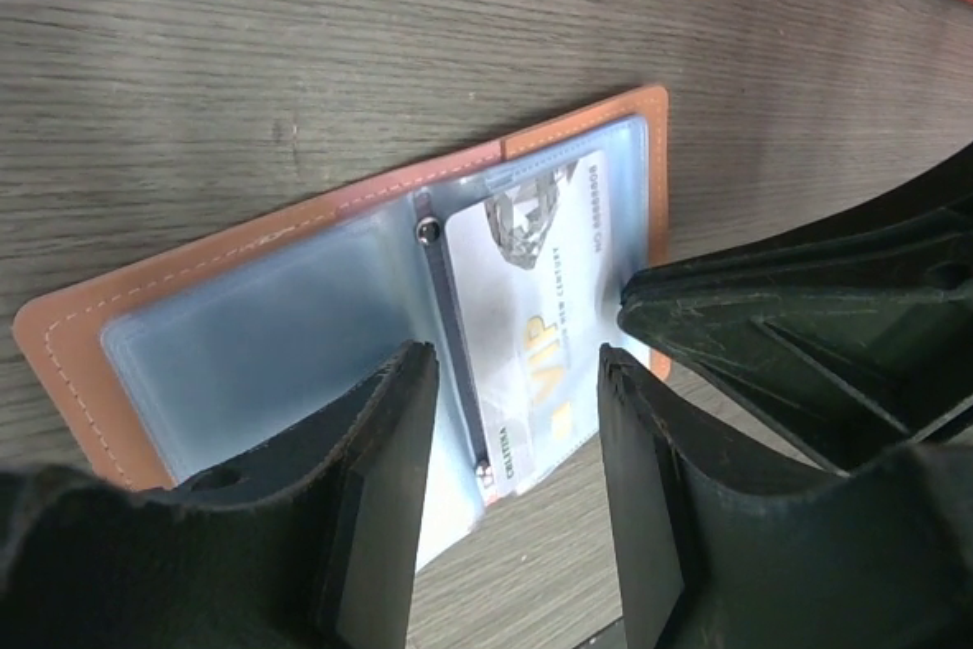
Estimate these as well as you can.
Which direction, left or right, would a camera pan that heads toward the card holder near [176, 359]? Left.
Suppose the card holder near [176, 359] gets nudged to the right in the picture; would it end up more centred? Yes.
